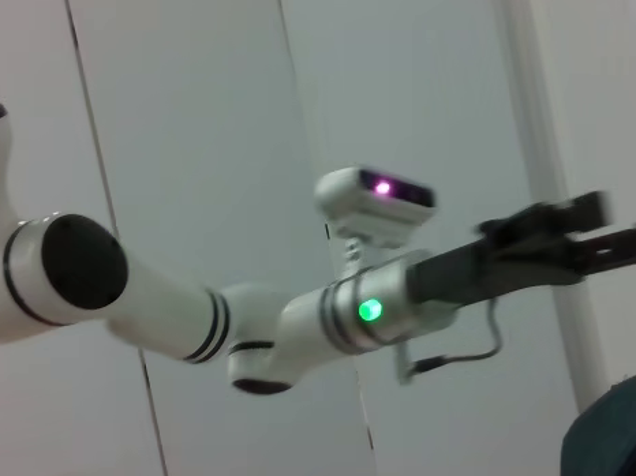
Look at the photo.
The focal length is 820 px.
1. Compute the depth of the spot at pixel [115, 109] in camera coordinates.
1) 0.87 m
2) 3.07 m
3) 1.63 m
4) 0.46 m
3) 1.63 m
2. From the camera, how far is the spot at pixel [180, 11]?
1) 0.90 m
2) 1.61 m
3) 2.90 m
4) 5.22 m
2) 1.61 m
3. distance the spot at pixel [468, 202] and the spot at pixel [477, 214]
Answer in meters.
0.03 m
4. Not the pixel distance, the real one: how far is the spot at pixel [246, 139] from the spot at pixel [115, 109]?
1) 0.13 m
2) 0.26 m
2) 0.26 m
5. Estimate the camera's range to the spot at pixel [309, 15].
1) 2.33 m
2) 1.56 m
2) 1.56 m
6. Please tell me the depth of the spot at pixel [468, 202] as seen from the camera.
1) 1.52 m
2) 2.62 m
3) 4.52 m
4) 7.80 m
1) 1.52 m
